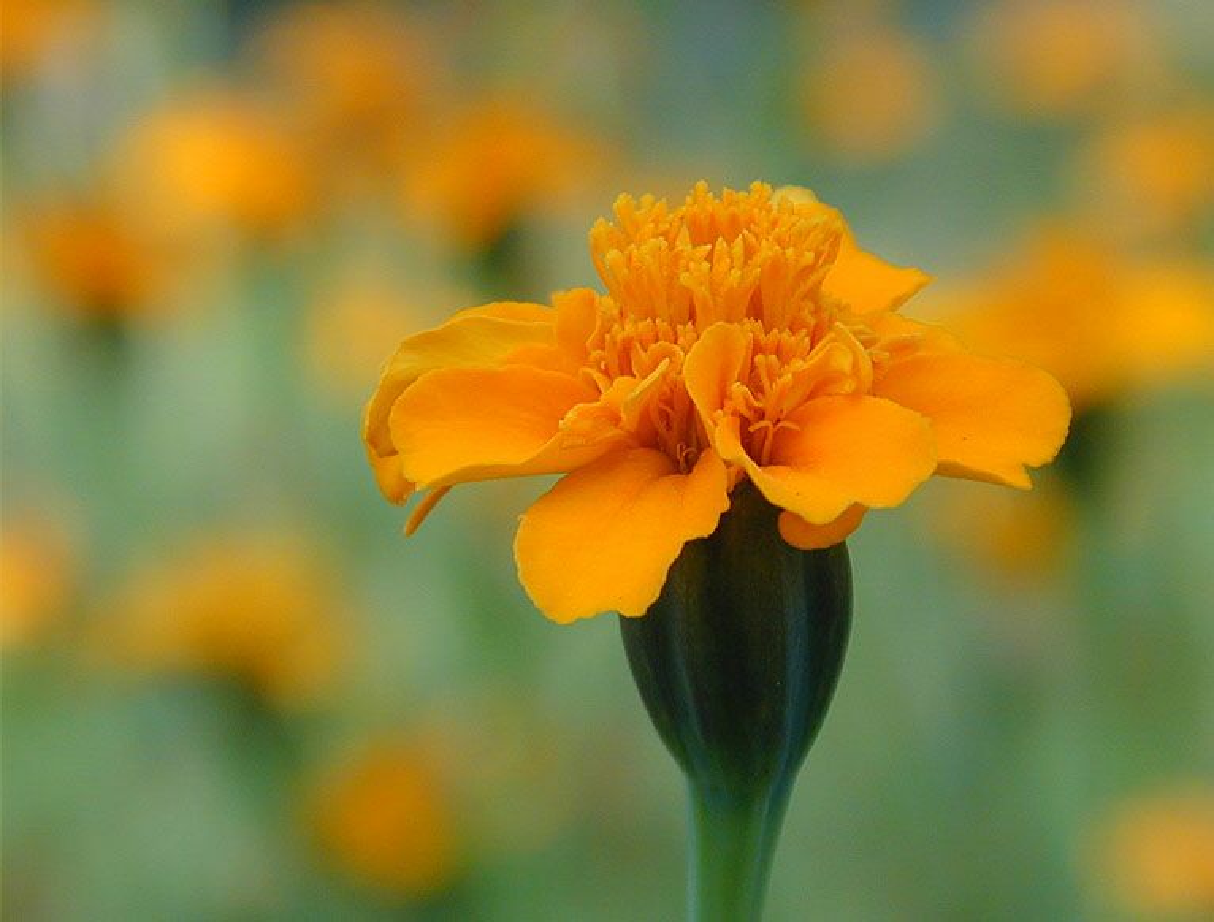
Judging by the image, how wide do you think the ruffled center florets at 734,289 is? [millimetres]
19 millimeters

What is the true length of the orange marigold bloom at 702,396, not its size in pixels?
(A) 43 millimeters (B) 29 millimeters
A

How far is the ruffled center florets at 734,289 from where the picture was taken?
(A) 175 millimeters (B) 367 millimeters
A

